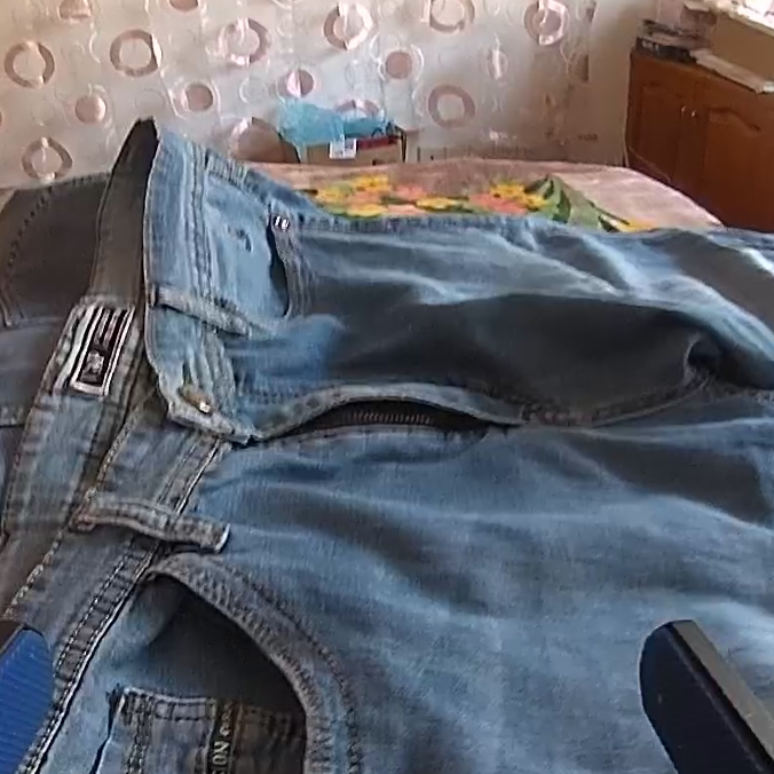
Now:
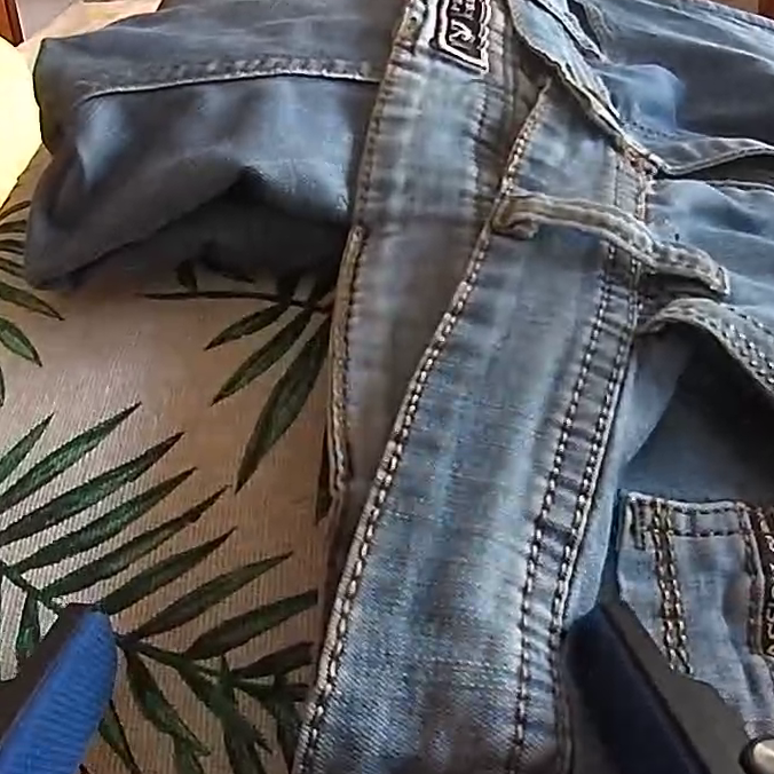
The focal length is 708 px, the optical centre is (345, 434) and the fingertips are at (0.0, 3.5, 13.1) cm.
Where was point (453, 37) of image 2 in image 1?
[86, 370]
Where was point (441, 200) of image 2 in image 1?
[49, 510]
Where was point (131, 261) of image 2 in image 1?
out of view
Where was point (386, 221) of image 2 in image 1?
[16, 529]
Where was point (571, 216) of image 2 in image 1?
[109, 514]
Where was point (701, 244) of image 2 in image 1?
[234, 509]
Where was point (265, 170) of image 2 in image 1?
out of view
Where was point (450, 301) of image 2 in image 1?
[26, 579]
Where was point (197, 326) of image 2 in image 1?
out of view
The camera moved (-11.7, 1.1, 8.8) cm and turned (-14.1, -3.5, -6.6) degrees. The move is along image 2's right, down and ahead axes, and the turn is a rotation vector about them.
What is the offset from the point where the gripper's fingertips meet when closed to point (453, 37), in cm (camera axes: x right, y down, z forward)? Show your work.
Match in image 1: (86, 370)
Lens distortion: too large to triangulate
Depth by eye: about 18.5 cm
Right of the camera: about 3.2 cm
Down from the camera: about -11.8 cm
From the fingertips = (right, down, depth) - fingertips = (3.2, -11.8, 18.5) - (0.0, 3.5, 13.1) = (3.2, -15.3, 5.4) cm
Between the fingers? no
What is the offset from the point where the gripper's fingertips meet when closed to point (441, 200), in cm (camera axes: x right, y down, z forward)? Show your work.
Match in image 1: (49, 510)
Lens distortion: too large to triangulate
Depth by eye: about 16.1 cm
Right of the camera: about 2.3 cm
Down from the camera: about -5.6 cm
From the fingertips = (right, down, depth) - fingertips = (2.3, -5.6, 16.1) - (0.0, 3.5, 13.1) = (2.3, -9.1, 3.0) cm
Between the fingers? no
